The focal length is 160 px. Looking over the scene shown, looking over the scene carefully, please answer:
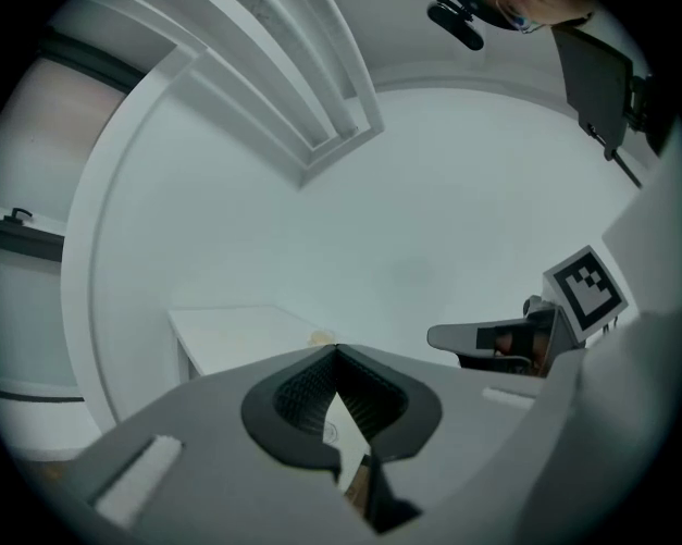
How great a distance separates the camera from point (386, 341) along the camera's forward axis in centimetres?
69.7

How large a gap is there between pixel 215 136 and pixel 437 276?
1154mm

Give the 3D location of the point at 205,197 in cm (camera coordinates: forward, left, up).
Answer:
(53.5, 57.1, 31.3)

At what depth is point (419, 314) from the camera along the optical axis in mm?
657

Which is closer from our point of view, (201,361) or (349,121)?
(201,361)

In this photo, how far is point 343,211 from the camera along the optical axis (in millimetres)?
881

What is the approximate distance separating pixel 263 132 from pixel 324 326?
1.122 meters

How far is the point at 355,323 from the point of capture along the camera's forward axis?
0.769 m

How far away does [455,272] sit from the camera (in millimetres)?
616

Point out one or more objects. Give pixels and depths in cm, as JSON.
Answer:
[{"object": "soap", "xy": [320, 337], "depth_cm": 58.6}]

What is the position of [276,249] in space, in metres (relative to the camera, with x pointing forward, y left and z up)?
(0.986, 0.403, 0.143)

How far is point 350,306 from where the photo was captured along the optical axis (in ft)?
2.590

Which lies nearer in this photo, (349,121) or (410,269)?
(410,269)

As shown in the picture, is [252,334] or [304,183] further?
[304,183]

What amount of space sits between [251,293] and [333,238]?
55.2 cm

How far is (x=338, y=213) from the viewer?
89.1 cm

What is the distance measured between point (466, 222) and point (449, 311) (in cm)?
40.2

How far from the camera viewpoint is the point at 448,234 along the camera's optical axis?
0.644 meters
